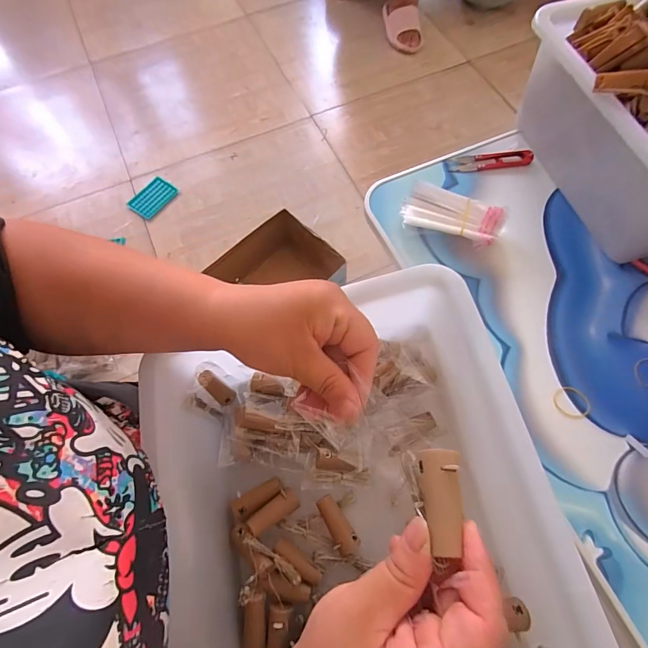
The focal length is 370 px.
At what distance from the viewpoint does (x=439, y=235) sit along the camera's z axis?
41.0 cm

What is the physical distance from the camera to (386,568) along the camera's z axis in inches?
7.42

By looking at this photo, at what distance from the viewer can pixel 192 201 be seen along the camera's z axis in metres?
1.126

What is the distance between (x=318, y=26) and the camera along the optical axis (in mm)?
1481

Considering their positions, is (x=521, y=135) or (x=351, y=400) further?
(x=521, y=135)

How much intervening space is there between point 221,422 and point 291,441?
0.084m

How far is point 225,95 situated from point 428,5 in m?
1.053

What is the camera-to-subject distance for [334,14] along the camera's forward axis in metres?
1.519

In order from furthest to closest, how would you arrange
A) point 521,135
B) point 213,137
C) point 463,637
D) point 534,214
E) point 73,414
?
point 213,137
point 521,135
point 534,214
point 73,414
point 463,637

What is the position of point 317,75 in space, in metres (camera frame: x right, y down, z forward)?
(-0.022, -0.884, 1.332)

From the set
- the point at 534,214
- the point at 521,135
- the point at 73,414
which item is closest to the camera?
the point at 73,414

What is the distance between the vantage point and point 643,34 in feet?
1.107

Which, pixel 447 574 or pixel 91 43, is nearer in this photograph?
pixel 447 574

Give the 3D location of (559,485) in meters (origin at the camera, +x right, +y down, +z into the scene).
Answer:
(0.205, 0.140, 0.325)

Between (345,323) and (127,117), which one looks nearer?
(345,323)

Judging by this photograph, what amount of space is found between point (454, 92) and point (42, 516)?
4.992 ft

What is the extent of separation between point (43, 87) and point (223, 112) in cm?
71.0

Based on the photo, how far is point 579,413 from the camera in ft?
1.141

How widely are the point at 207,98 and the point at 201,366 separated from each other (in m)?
1.293

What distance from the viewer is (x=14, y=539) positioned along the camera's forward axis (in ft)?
0.610

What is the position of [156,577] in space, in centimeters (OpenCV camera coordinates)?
(-10.5, 15.8, 23.4)

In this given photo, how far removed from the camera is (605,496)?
32.0 cm

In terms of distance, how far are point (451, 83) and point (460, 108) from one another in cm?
16.9
